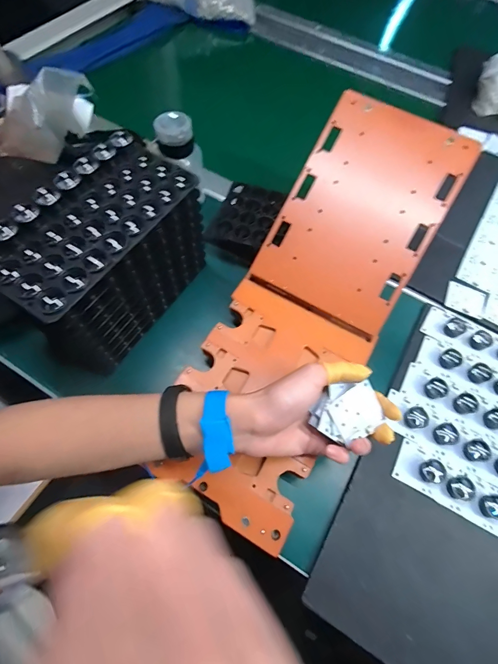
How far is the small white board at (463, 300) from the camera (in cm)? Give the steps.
Edges: (446, 292), (485, 307)
Real span ~ 5.6 cm
Span in the image = sqrt((485 - 446)**2 + (307 - 292)**2) = 42 px
Focal length ~ 330 px
Depth = focal length * real span / span in the image = 330 * 5.6 / 42 = 44.0 cm
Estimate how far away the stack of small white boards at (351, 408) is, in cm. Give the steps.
Edges: (309, 424), (376, 394)
Real span ~ 6.6 cm
Span in the image = sqrt((376 - 309)**2 + (424 - 394)**2) = 73 px
Depth = focal length * real span / span in the image = 330 * 6.6 / 73 = 29.8 cm
